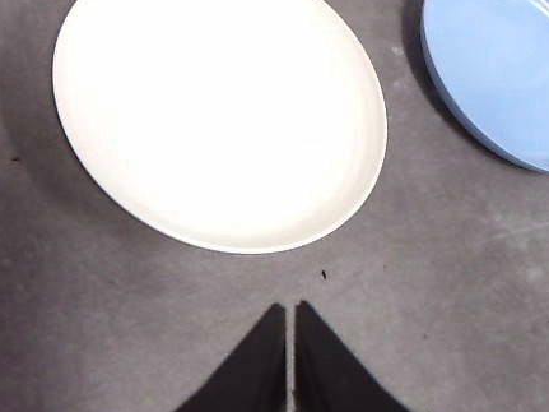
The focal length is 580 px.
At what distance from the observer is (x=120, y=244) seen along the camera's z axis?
0.317 meters

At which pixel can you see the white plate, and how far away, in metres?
[219, 97], 0.367 metres

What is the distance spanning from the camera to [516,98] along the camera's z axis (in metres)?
0.457

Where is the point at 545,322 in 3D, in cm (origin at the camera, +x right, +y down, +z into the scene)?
(18.6, 7.9, 39.7)

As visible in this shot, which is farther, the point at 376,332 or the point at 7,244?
the point at 376,332

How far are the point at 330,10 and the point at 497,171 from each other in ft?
0.564

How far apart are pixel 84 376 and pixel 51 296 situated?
43mm

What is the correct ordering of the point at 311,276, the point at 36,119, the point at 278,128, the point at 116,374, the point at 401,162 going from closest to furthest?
1. the point at 116,374
2. the point at 36,119
3. the point at 311,276
4. the point at 278,128
5. the point at 401,162

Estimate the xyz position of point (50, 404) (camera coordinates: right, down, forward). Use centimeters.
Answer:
(-10.4, 9.3, 27.9)

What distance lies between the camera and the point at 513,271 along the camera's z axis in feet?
1.319

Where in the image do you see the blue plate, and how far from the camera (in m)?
[526,60], 0.477 m

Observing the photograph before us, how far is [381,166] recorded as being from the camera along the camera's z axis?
0.395 meters

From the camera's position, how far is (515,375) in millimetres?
374

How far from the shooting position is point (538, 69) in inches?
18.82

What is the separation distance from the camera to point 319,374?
0.091m

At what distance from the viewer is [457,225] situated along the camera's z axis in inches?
15.72

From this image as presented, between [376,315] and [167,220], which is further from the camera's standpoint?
[376,315]

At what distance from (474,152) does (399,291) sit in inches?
5.23

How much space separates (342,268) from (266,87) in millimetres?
129
